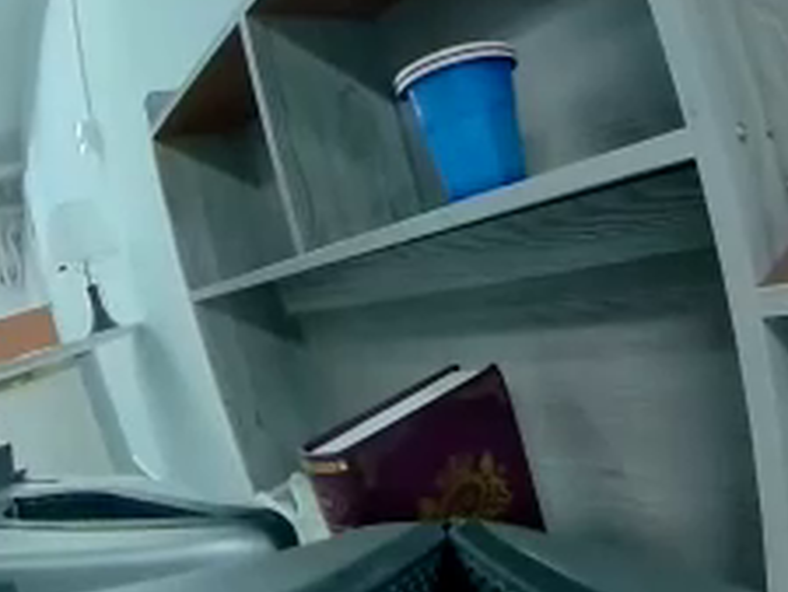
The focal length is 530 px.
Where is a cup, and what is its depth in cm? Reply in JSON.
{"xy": [467, 120], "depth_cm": 29.3}
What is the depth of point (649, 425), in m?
0.383
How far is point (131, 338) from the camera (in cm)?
156.9
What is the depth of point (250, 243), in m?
0.691
